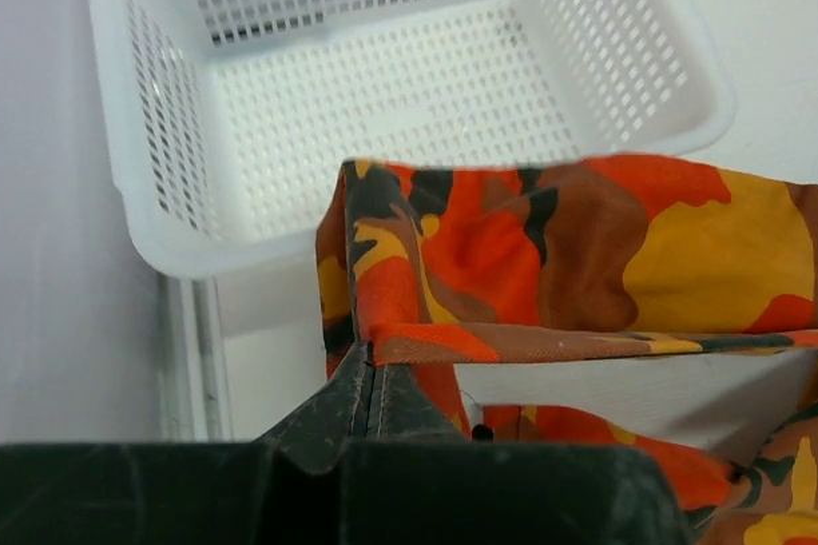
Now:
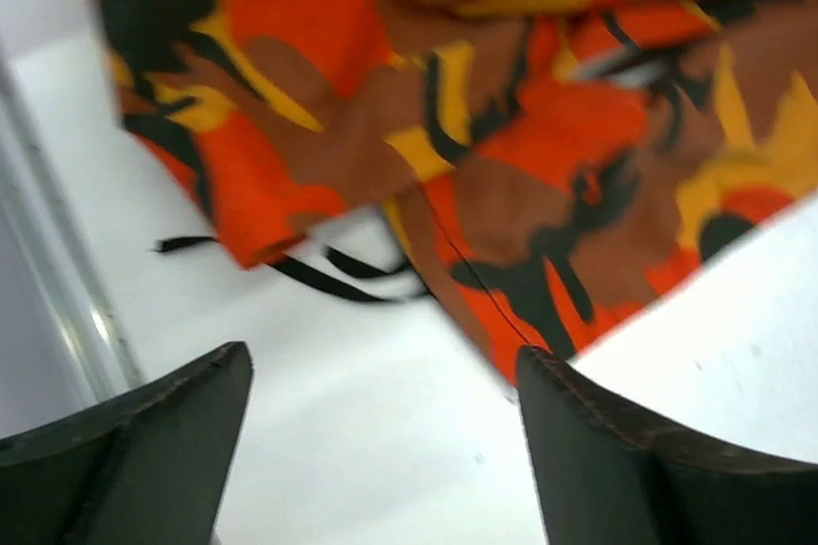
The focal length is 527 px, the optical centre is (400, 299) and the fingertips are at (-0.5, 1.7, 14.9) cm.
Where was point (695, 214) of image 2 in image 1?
out of view
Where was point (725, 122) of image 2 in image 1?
[794, 491]
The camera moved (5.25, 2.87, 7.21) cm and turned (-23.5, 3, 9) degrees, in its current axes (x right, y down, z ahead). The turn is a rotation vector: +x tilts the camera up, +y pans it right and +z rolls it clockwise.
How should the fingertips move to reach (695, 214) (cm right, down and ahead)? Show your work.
In image 1: out of view, so can't triangulate
Depth ≈ 28.3 cm
Right of the camera ≈ 16.1 cm
Down from the camera ≈ -4.6 cm
Offset = (right, down, depth) − fingertips = (16.1, -4.6, 28.3) − (-0.5, 1.7, 14.9) = (16.6, -6.3, 13.4) cm
Between the fingers? no
